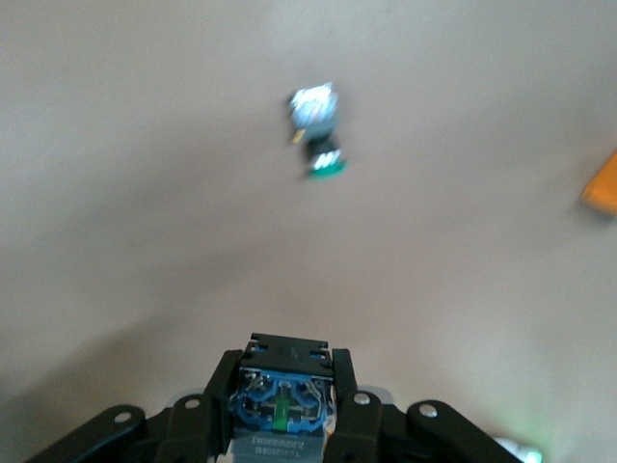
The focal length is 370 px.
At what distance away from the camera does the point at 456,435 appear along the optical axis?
0.097 m

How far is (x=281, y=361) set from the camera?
14.1cm

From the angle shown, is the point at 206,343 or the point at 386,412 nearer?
the point at 386,412

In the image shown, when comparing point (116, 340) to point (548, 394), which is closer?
point (116, 340)

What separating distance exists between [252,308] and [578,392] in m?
0.506

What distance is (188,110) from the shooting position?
0.340 metres

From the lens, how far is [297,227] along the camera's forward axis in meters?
0.396

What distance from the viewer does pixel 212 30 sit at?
317mm

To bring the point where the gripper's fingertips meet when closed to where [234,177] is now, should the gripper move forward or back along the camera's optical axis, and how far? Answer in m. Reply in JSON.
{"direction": "forward", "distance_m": 0.205}

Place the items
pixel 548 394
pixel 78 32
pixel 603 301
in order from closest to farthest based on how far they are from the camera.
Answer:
1. pixel 78 32
2. pixel 603 301
3. pixel 548 394

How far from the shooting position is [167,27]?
31.2 centimetres

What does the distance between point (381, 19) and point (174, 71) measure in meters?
0.188

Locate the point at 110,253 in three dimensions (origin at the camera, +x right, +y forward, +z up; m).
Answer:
(-0.208, 0.384, -0.021)

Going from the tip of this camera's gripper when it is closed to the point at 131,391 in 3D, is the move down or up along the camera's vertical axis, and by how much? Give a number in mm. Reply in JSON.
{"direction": "down", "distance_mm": 134}

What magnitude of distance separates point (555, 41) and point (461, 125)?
11.3 centimetres

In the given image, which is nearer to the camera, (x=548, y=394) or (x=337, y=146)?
(x=337, y=146)

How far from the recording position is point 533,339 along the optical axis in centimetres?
49.9

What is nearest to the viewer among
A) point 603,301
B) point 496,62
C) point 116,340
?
point 496,62

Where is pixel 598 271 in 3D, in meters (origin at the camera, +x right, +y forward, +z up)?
(0.363, 0.467, -0.049)

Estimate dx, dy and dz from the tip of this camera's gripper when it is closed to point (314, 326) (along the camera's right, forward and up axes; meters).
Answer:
(0.015, 0.284, -0.052)

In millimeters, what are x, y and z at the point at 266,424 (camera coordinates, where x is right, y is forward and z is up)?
(-16, 132, -68)

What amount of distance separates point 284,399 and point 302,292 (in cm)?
29.6

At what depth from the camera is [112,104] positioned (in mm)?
331

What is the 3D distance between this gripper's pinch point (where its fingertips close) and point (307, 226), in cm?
24.3

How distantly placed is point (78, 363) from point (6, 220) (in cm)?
18.0

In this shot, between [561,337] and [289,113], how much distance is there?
1.534 feet

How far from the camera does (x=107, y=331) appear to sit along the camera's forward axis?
1.371 ft
